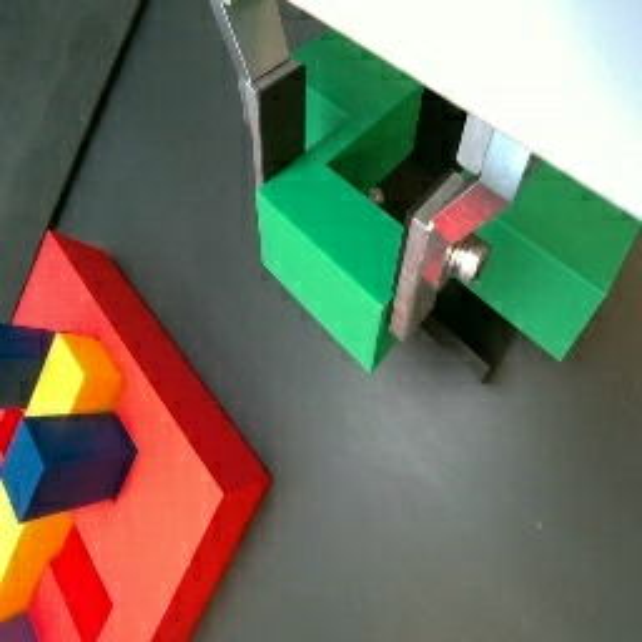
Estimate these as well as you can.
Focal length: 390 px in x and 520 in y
the yellow bar at (78, 377) camera distance ... 23.7cm
the yellow bar at (78, 377) aperture needed ... 4.7cm
